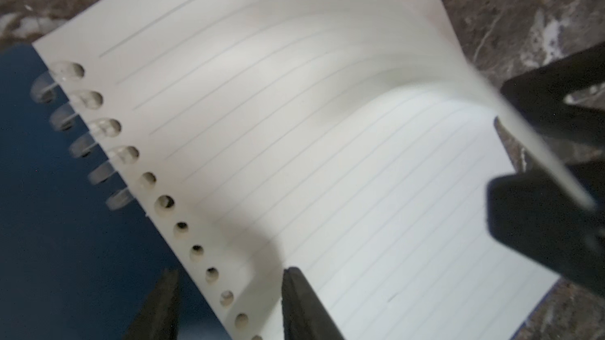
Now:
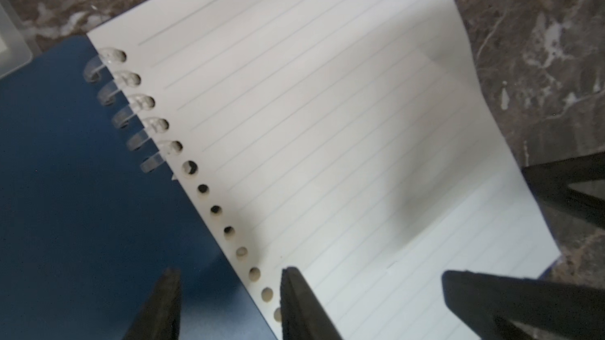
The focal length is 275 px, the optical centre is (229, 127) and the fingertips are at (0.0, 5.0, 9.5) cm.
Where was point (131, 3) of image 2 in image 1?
[76, 2]
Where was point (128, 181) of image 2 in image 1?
[93, 221]
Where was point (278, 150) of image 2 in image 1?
[266, 176]
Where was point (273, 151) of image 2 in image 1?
[261, 178]
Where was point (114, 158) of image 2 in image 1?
[76, 194]
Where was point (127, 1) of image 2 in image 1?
out of view
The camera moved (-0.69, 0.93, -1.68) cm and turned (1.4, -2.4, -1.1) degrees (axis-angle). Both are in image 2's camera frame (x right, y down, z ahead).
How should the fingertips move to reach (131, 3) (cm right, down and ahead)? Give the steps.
Match in image 1: (76, 2)
Lens distortion: small
Without the rotation = (76, 2) rotated by (-1.4, 2.4, 1.1) degrees = (95, 10)
Shift in x = 95 - 131 = -36 px
Pixels from centre = 95 - 229 = -134 px
Depth = (focal length * move right - pixels from centre * move ahead) / shift = (275 * (-0.69) - (-134) * (-1.68)) / (-36) = (-189.75 - 225.12) / (-36) = -414.87 / (-36) = 11.5 cm
Right of the camera: about -4.1 cm
Down from the camera: about -4.9 cm
From the fingertips = (right, down, depth) - fingertips = (-4.1, -4.9, 11.5) - (0.0, 5.0, 9.5) = (-4.1, -9.9, 2.0) cm
Between the fingers? no
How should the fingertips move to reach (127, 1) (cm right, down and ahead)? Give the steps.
Match in image 1: out of view, so can't triangulate
Depth: about 11.2 cm
Right of the camera: about -4.2 cm
Down from the camera: about -4.8 cm
From the fingertips = (right, down, depth) - fingertips = (-4.2, -4.8, 11.2) - (0.0, 5.0, 9.5) = (-4.2, -9.8, 1.7) cm
Between the fingers? no
